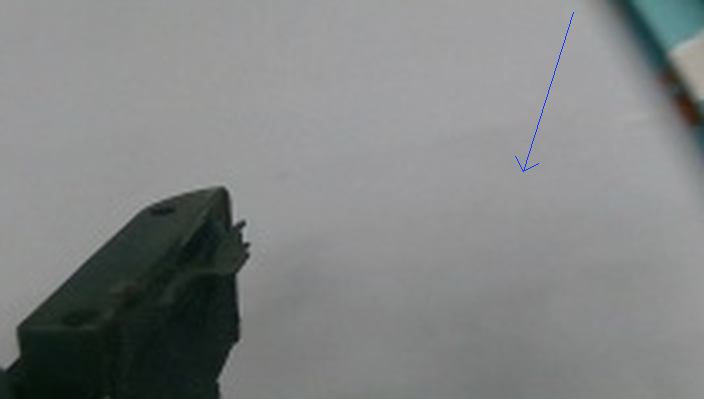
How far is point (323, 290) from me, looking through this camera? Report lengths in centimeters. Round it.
13

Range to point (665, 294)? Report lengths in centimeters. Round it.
13

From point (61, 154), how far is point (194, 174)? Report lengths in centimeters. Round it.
3

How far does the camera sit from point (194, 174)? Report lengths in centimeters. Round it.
14

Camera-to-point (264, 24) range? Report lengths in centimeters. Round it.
17

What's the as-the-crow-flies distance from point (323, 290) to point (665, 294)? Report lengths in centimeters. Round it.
6

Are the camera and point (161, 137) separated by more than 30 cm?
No

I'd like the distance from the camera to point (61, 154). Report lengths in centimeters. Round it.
15

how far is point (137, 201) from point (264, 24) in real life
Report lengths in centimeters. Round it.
5

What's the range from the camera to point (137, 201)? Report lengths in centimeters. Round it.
14

